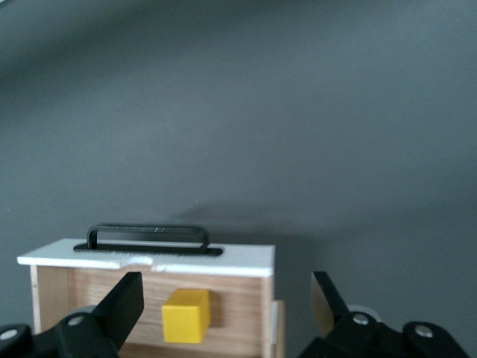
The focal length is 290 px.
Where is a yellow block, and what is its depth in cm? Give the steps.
Position in the image: (186, 309)
Edge pixels: (186, 289), (186, 342)
Apparent size = 342 - 289 = 53 px
Actual size ≈ 6.6 cm
Depth = focal length · actual size / apparent size = 290 · 6.6 / 53 = 36.1 cm
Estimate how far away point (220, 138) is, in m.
0.488
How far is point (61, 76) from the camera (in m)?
0.507
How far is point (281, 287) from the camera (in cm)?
50.6
